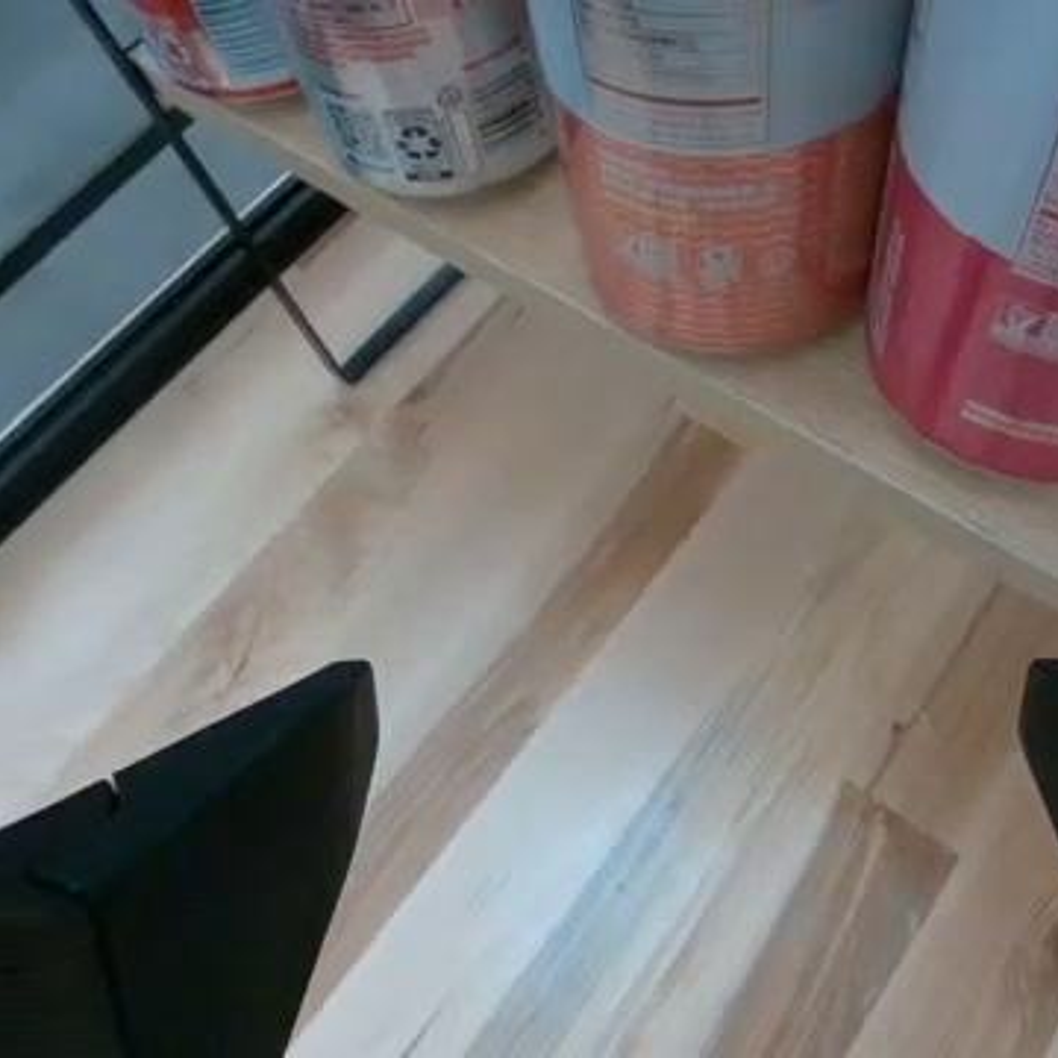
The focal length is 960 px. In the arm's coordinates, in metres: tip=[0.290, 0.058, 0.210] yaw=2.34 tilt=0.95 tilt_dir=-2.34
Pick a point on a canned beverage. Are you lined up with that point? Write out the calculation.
Canned beverage: pixel (418, 63)
Where the gripper would land, going straight down: (687, 992)
Gap right in the image ≈ -0.048 m
Gap up in the image ≈ 0.137 m
Image right, in the arm's axes = (cos(yaw), sin(yaw)) = (cos(2.34), sin(2.34)) = (-0.696, 0.718)
Image up, in the arm's axes = (-sin(yaw), cos(yaw)) = (-0.718, -0.696)
Move = gap right × image right + gap up × image up = -0.048 × (-0.696, 0.718) + 0.137 × (-0.718, -0.696) = (-0.065, -0.130) m
Target = tip + move = (0.290, 0.058) + (-0.065, -0.130) = (0.225, -0.072) m
Distance to move = √((-0.065)² + (-0.130)²) = 0.145 m
Lined up (within 0.02 m)? 0.145 ≥ 0.02, so no
